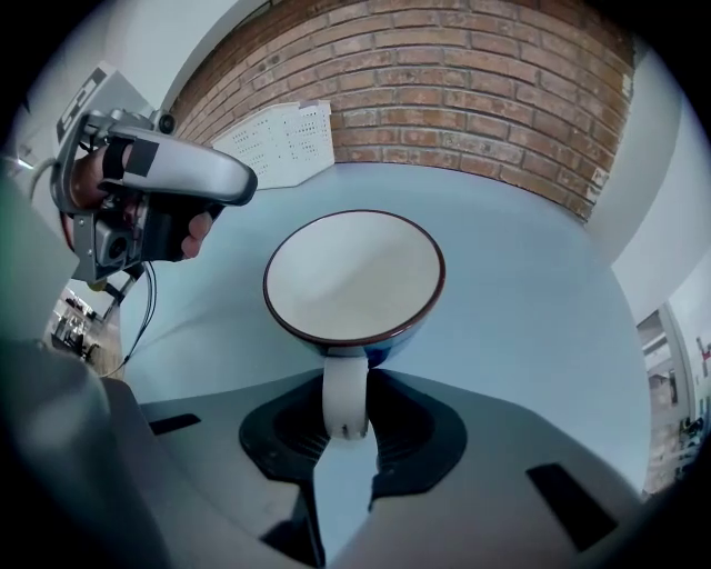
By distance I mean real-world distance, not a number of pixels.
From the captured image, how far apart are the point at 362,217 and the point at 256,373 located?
0.550ft

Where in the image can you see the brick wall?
[444, 100]

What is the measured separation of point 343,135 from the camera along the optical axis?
44.1 centimetres

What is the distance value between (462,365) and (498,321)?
66 millimetres

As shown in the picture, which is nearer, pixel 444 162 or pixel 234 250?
pixel 234 250

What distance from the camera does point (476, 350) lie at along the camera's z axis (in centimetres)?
13.2

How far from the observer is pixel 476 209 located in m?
0.270

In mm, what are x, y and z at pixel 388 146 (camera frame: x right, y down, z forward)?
(99, -439, 425)

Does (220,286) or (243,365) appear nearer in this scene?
(243,365)

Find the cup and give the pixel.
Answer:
(353, 278)

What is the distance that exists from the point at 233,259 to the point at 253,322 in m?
0.155

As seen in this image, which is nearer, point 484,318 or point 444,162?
point 484,318

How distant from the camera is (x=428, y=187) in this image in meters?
0.334

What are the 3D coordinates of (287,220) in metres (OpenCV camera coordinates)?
(-0.136, -0.133, 0.305)

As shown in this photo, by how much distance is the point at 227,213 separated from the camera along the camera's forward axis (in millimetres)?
395

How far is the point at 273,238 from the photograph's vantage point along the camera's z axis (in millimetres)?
274

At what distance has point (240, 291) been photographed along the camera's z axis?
0.206m

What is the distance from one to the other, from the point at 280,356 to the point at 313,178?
496 millimetres

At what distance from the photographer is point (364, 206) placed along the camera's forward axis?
0.303 m
